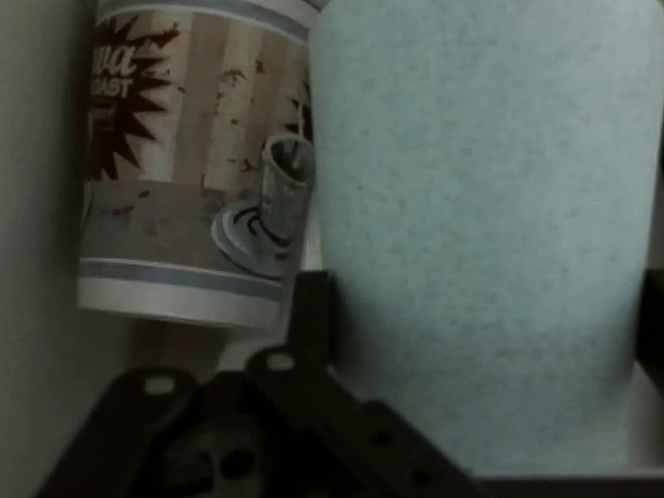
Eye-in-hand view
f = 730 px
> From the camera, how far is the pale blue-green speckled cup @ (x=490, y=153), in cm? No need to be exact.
Its depth is about 14 cm.
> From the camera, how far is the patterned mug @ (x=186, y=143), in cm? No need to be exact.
Its depth is about 23 cm.
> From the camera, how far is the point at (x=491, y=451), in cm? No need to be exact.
Its depth is about 15 cm.
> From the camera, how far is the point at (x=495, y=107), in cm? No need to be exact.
Its depth is about 14 cm.
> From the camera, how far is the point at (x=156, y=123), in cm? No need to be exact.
Its depth is about 23 cm.
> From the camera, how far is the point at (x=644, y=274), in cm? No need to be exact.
Its depth is about 16 cm.
